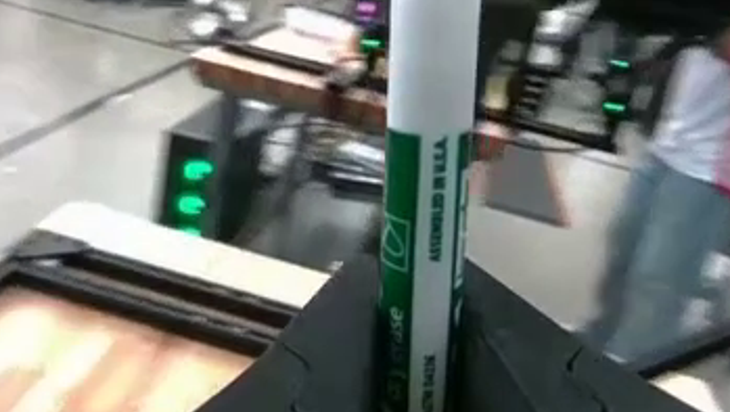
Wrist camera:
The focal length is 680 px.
Work out how far the spot at column 406, row 134 is from the camera's viewpoint.

About 0.08 m

For the log: distance between the green-and-white marker at column 423, row 151 and the spot at column 26, row 214?

About 3.14 m

The spot at column 187, row 394: how much farther than the spot at column 270, row 394?

About 0.55 m

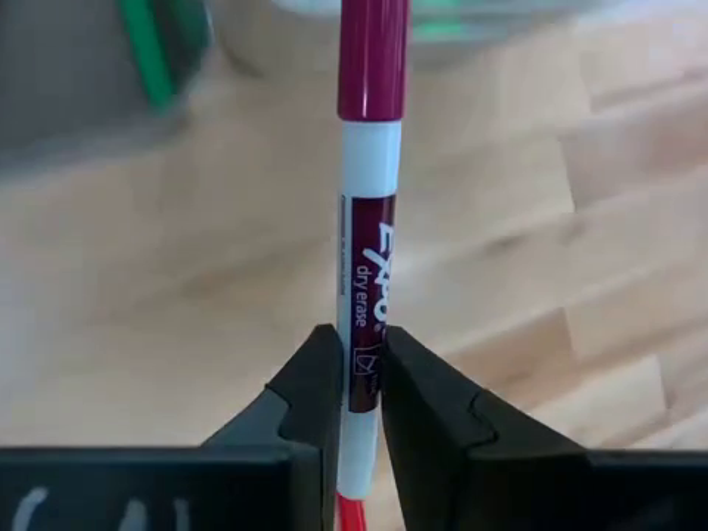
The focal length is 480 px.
Work out how far the magenta cap at column 373, row 59 is from the camera's viewpoint.

About 0.08 m

For the log: distance between the magenta cap at column 373, row 59 and the spot at column 154, row 435?

About 0.17 m

